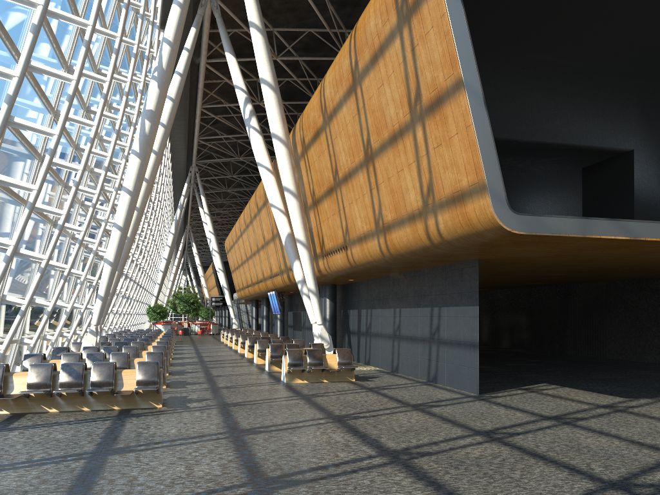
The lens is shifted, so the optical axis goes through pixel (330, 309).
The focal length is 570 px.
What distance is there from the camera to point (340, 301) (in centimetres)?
2360

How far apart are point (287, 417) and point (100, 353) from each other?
6.19 metres

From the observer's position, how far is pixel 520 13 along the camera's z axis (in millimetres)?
12359

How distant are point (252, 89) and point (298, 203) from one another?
24.0m

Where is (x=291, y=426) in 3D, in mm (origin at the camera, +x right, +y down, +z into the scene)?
(-623, 1873, 9085)

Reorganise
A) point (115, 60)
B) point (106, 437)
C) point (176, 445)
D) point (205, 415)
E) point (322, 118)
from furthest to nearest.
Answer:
point (322, 118), point (115, 60), point (205, 415), point (106, 437), point (176, 445)

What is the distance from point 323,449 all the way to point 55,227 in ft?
40.9

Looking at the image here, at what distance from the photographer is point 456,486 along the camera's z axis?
19.4 ft

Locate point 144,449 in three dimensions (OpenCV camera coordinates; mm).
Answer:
(-2450, 1856, 7513)

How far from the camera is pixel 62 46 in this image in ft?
41.8

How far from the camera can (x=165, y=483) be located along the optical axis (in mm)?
6013

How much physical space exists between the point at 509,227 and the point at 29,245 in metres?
11.7

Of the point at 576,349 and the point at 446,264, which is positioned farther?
the point at 576,349

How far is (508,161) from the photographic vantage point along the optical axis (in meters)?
17.8

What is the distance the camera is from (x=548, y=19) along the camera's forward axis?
12688 mm

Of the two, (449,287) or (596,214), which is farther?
(596,214)

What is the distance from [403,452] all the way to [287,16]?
28228mm

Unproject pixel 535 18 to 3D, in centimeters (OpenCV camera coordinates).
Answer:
(455, -644, 1259)

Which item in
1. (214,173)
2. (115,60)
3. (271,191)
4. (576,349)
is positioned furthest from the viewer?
(214,173)

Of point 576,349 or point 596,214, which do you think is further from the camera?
point 576,349

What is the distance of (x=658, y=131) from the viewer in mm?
16712

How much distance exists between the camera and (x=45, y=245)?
1562 centimetres

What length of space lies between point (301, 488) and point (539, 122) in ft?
44.4
